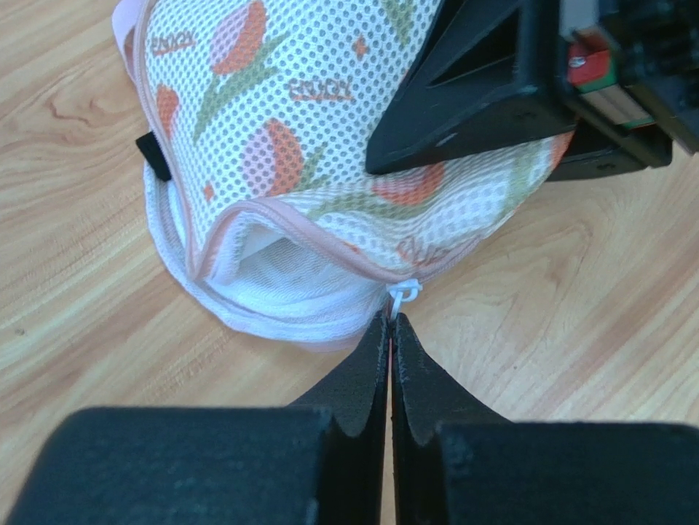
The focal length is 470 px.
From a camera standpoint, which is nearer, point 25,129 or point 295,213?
point 295,213

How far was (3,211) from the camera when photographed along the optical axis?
0.708ft

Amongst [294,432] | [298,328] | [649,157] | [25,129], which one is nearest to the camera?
[294,432]

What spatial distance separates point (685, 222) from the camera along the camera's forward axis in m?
0.200

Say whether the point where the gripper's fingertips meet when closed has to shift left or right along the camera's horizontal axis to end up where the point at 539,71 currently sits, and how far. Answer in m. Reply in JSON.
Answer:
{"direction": "right", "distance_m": 0.028}

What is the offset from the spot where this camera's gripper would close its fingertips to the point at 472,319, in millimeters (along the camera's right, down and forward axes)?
(38, 3, 42)

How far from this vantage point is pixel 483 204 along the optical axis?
5.32 inches

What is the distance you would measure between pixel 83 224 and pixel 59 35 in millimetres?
105

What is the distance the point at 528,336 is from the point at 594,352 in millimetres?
28

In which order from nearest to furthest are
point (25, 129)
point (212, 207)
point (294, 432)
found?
point (294, 432) < point (212, 207) < point (25, 129)

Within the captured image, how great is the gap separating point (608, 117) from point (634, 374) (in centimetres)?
12.1

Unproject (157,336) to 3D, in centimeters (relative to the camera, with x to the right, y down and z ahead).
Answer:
(-7.6, 3.0, 19.5)

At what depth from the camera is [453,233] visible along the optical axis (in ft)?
0.452

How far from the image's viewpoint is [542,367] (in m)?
0.183

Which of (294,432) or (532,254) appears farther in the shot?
(532,254)

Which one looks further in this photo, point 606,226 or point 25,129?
point 25,129

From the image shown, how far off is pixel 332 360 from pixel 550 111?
4.87 inches

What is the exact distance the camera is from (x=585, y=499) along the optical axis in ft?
0.093

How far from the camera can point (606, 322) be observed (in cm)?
18.8

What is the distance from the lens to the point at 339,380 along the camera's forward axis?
0.306 ft

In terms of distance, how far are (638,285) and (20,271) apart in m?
0.260

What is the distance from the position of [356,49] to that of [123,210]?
0.132 metres

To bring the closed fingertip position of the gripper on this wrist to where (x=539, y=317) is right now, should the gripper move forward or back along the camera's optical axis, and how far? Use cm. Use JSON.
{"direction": "forward", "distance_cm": 4.1}

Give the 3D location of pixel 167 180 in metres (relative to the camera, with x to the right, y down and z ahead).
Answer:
(-0.076, -0.035, 0.207)

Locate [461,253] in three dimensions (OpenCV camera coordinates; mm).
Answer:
(35, -3, 144)

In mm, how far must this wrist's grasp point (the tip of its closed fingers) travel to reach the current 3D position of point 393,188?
44

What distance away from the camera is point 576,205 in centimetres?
20.5
